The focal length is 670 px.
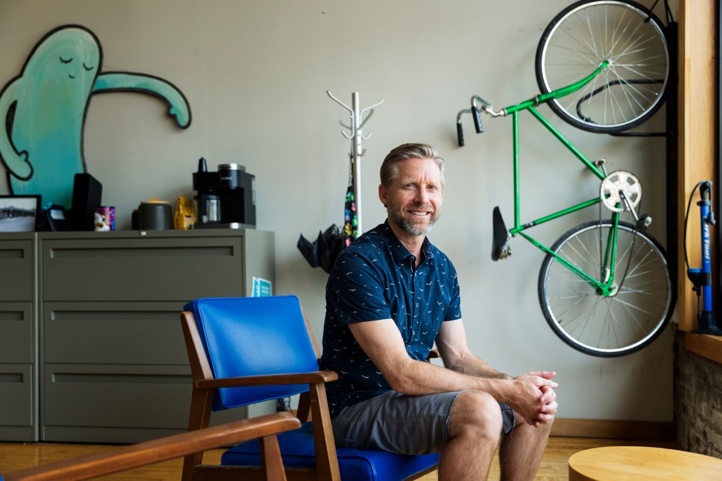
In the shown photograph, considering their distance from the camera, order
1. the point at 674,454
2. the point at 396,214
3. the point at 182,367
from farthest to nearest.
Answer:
the point at 182,367 > the point at 396,214 > the point at 674,454

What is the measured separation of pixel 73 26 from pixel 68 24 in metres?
0.03

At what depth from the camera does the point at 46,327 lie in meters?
3.24

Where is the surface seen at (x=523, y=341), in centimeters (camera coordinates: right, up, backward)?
(80, -50, -330)

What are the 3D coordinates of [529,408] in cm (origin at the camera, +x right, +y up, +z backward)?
(41, -41, -164)

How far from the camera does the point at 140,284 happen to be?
3170mm

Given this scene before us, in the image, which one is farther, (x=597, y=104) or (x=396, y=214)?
(x=597, y=104)

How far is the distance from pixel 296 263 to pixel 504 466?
191 centimetres

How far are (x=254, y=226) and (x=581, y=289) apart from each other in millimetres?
1667

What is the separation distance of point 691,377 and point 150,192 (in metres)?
2.80

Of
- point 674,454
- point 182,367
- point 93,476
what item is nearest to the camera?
point 93,476

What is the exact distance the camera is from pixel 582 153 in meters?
3.25

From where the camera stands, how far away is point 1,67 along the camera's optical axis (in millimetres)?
3754

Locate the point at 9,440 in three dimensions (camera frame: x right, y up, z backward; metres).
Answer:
(-1.72, -0.98, -3.27)

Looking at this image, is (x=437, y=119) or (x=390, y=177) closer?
(x=390, y=177)

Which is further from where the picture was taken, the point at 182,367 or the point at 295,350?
the point at 182,367

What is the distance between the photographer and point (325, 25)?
3471 mm

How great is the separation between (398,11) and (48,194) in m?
2.14

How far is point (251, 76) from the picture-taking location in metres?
3.54

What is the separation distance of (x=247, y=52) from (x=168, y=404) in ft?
6.02

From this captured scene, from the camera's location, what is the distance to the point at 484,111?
10.6ft

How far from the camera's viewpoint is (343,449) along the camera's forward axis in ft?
5.51

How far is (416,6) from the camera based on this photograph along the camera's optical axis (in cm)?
340
